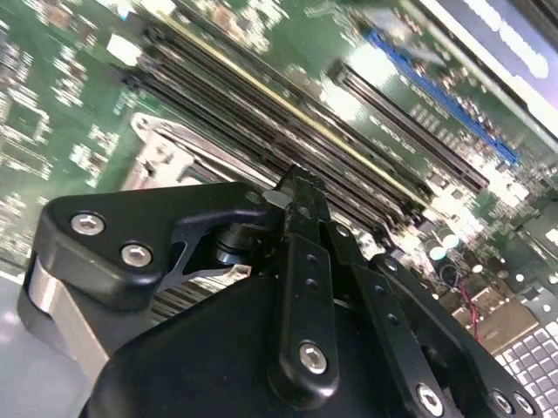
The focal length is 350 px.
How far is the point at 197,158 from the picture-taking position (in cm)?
16.2

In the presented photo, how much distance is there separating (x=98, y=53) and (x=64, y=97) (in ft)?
0.087

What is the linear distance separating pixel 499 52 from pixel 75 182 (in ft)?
0.596

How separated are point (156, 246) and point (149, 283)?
1.0 cm

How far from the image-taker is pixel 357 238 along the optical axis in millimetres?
191

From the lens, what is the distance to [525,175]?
0.172 metres

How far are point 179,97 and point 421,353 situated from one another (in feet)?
0.433

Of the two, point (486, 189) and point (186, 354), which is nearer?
point (186, 354)

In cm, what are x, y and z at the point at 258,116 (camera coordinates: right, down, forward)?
(-0.9, -4.0, 15.4)

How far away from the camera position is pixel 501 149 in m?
0.155

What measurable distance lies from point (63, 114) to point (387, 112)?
0.146 meters

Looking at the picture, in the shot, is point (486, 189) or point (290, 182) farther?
point (486, 189)

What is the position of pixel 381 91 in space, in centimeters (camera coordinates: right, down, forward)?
(4.5, -5.0, 14.9)

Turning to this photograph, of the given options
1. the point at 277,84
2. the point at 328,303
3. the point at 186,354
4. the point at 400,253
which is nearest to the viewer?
the point at 186,354

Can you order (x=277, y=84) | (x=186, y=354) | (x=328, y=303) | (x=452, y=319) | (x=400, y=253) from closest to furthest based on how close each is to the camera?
(x=186, y=354)
(x=328, y=303)
(x=452, y=319)
(x=277, y=84)
(x=400, y=253)

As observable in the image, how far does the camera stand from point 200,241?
11.0cm

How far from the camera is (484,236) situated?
0.191 meters

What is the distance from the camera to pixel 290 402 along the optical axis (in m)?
0.060

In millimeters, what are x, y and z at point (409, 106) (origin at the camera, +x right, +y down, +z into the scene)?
(59, -45, 155)

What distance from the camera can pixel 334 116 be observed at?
0.510ft

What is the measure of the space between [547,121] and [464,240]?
0.120m

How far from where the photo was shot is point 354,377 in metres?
0.072

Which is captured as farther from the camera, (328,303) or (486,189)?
(486,189)
